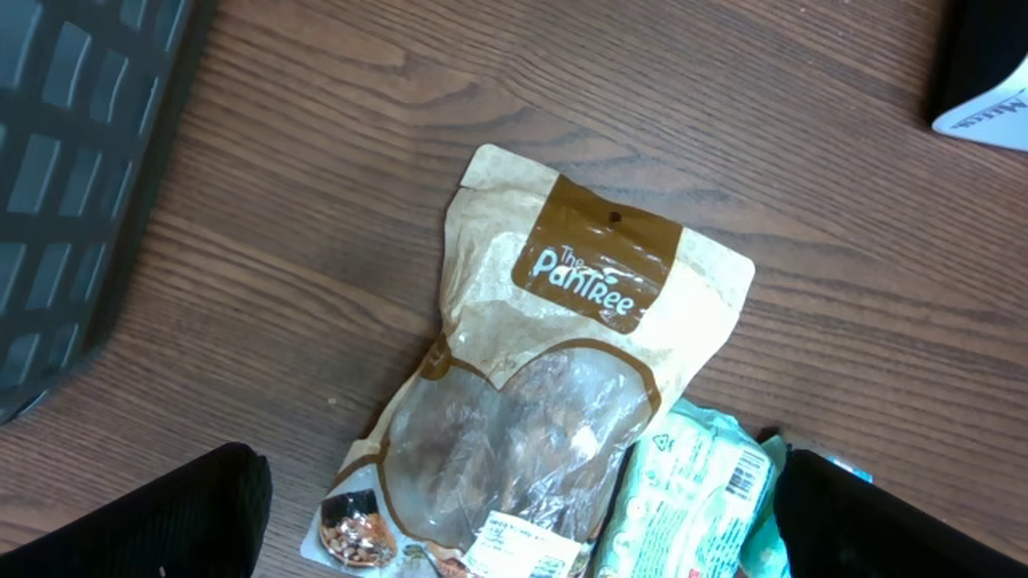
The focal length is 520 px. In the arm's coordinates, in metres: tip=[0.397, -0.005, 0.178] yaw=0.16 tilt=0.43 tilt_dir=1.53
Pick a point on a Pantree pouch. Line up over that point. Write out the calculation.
Pantree pouch: pixel (590, 294)
Spot straight below the gripper: (483, 351)
Offset right in the image ≈ 0.051 m
Offset up in the image ≈ 0.026 m
Image right, in the arm's axes = (cos(yaw), sin(yaw)) = (cos(0.16), sin(0.16)) = (0.987, 0.159)
Image up, in the arm's axes = (-sin(yaw), cos(yaw)) = (-0.159, 0.987)
Move = offset right × image right + offset up × image up = 0.051 × (0.987, 0.159) + 0.026 × (-0.159, 0.987) = (0.046, 0.034) m
New position = tip + move = (0.397, -0.005) + (0.046, 0.034) = (0.443, 0.029) m
Length of the move = √(0.046² + 0.034²) = 0.057 m
Lined up before moving (within 0.02 m)? 0.057 ≥ 0.02, so no
